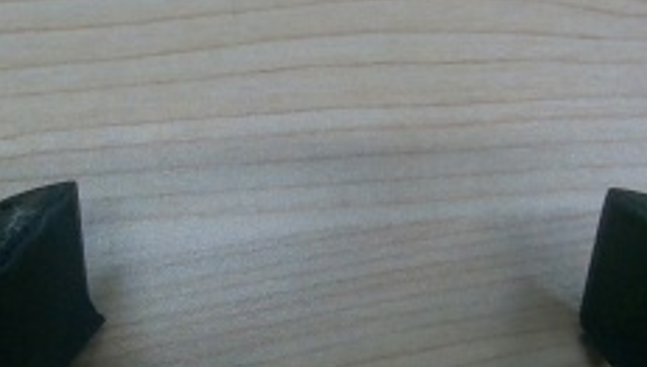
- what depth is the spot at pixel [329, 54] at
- about 4.9in
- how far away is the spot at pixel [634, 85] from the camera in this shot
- about 5.0in
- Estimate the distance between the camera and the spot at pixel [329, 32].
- about 5.1in
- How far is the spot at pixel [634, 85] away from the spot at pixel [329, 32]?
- about 2.5in
